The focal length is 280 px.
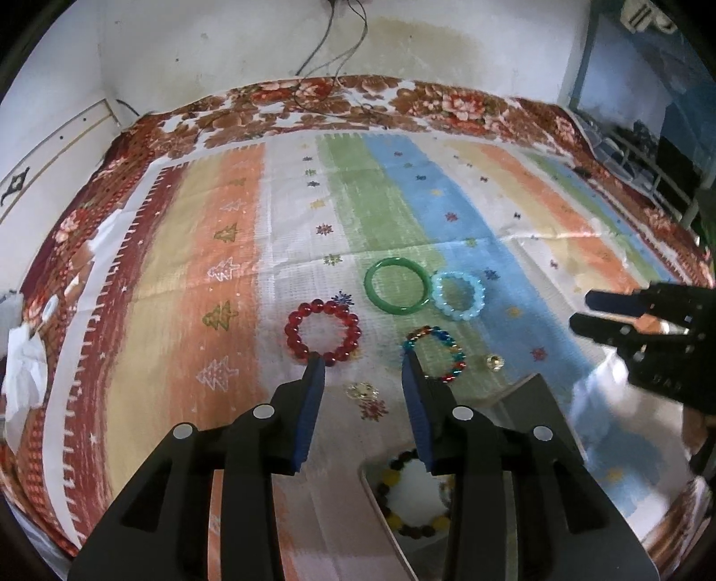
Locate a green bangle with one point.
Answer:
(396, 286)

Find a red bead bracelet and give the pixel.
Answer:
[323,330]

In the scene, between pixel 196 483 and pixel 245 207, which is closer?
pixel 196 483

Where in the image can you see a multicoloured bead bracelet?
(436, 353)

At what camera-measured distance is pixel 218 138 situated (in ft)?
1.863

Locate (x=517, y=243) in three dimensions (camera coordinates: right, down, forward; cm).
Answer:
(23.8, -7.9, 37.0)

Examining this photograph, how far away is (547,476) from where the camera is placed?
0.047 meters

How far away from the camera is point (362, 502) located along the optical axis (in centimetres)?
16.7

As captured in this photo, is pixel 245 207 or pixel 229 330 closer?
pixel 229 330

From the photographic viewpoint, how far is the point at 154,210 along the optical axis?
383 millimetres

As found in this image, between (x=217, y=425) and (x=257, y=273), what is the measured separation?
0.176 m

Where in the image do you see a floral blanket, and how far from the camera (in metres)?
(340, 103), 0.724 metres

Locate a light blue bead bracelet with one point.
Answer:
[456,295]

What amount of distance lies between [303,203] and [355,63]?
82.2cm

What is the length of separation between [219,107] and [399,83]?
25.06 inches

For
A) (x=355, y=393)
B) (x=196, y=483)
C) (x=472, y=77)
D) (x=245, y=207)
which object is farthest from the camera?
(x=472, y=77)

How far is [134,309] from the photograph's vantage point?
0.256 m

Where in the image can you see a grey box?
[531, 393]

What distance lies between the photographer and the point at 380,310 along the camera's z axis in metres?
0.285

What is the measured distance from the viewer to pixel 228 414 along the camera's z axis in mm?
199

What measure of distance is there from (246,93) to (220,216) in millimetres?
729

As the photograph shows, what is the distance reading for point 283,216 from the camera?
36.9 centimetres

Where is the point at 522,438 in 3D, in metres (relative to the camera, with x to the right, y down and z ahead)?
(0.049, 0.044, 0.065)
